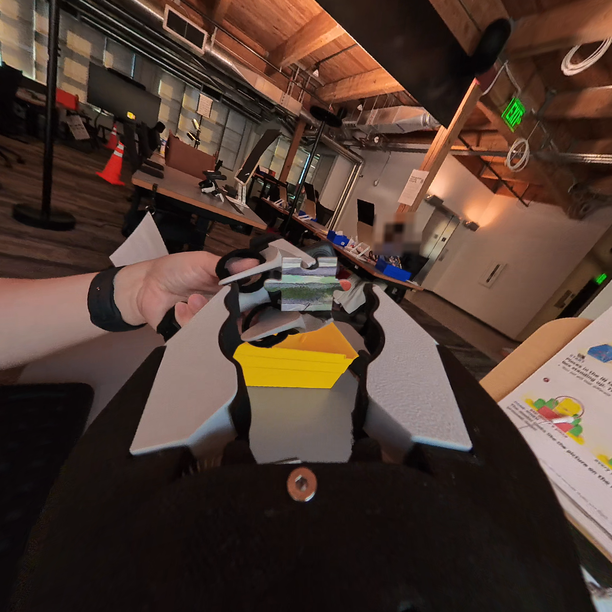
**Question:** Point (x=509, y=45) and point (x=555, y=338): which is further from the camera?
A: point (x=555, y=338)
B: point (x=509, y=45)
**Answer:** B

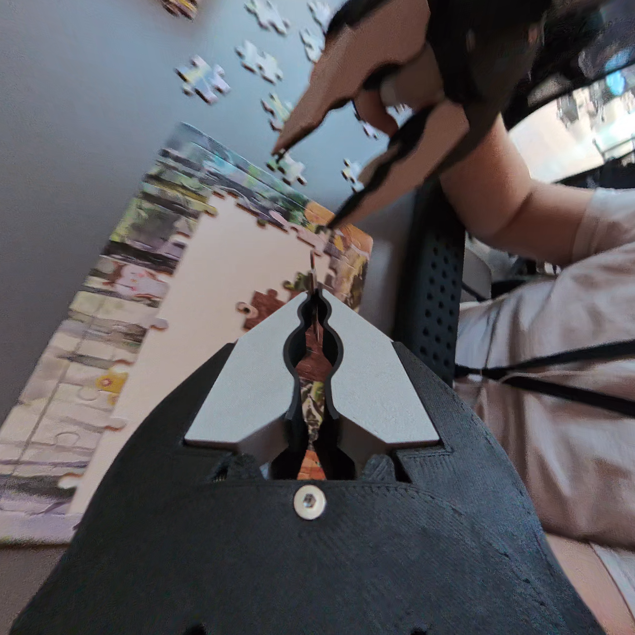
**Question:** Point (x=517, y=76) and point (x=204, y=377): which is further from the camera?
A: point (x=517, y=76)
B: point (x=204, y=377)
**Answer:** A

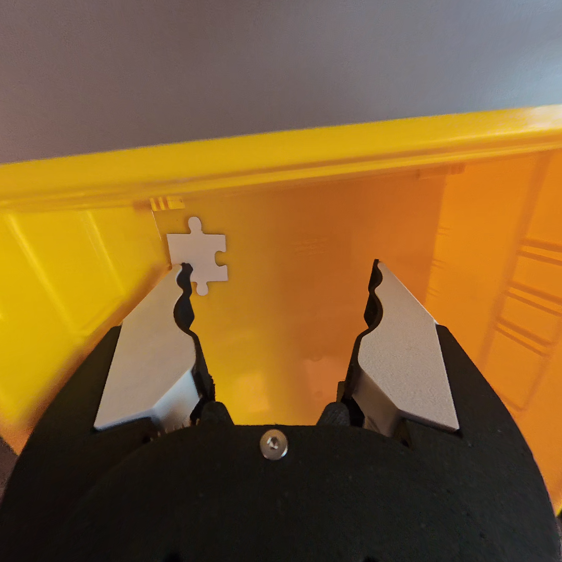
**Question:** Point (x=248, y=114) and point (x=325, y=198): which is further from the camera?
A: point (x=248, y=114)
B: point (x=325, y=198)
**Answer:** B

